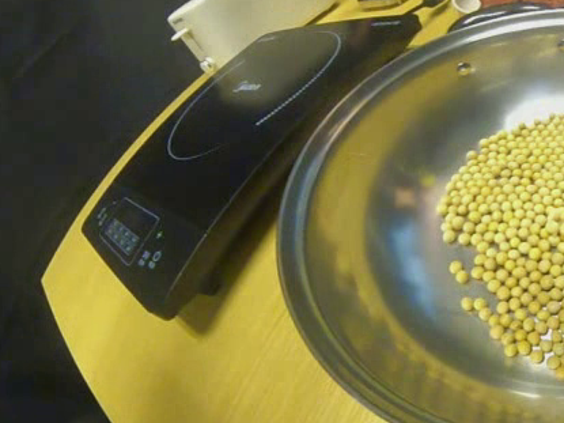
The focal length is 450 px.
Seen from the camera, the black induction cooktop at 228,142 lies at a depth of 36.5 cm.
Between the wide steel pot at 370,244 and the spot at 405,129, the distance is 8.3 cm.
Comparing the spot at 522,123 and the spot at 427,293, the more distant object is the spot at 522,123.
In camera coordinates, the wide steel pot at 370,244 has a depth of 21.7 cm.
